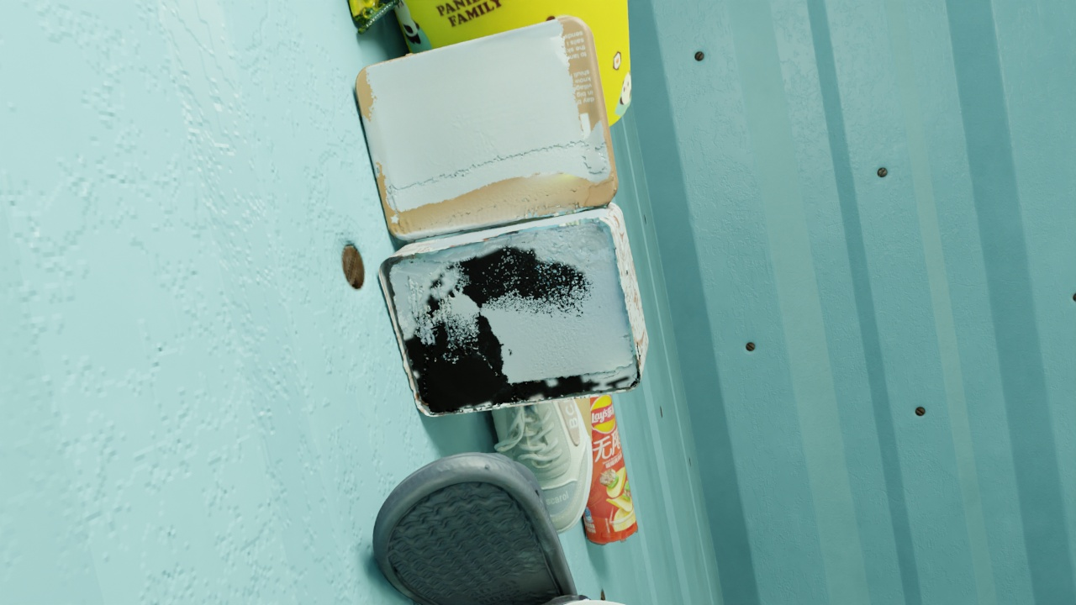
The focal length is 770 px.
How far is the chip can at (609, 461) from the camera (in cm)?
98.9
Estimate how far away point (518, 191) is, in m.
0.522
